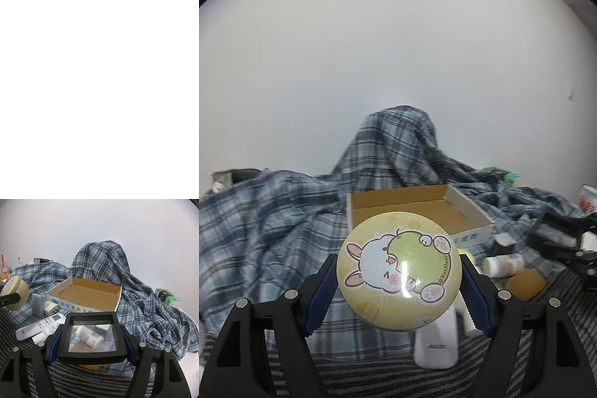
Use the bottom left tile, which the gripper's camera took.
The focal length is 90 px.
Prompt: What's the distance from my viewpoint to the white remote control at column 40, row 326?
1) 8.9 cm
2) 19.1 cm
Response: 2

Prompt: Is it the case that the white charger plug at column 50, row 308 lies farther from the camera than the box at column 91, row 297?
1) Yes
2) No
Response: 2

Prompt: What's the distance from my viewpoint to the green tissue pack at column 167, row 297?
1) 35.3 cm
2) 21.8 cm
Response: 1

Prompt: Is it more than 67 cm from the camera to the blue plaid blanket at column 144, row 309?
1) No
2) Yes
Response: 1

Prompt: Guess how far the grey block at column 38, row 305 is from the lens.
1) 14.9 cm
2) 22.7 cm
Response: 2

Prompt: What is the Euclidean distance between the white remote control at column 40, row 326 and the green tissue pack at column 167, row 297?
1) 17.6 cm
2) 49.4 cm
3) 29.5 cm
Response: 2

